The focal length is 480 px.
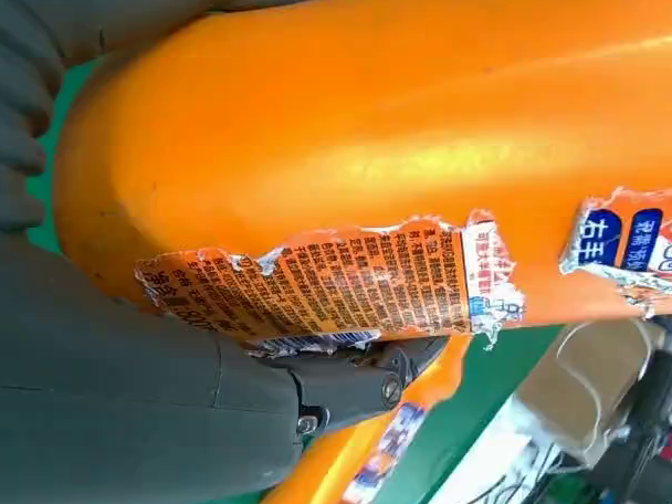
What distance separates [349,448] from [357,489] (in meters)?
0.045

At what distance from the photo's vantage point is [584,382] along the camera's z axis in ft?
2.288

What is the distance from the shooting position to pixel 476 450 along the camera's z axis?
0.728 meters

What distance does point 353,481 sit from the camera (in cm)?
41.6

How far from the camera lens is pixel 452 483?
73.0 centimetres

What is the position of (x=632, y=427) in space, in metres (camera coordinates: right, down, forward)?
(0.448, 0.265, 0.689)

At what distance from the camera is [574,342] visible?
74.4 centimetres

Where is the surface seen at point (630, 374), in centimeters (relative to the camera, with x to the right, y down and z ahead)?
(44.1, 18.3, 68.5)

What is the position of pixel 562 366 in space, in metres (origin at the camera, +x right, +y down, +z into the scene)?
(0.355, 0.180, 0.727)

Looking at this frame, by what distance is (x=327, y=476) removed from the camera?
40.6 cm

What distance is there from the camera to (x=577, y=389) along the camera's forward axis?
2.303 feet

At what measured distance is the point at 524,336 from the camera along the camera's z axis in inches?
26.74

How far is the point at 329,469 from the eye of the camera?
0.406 metres
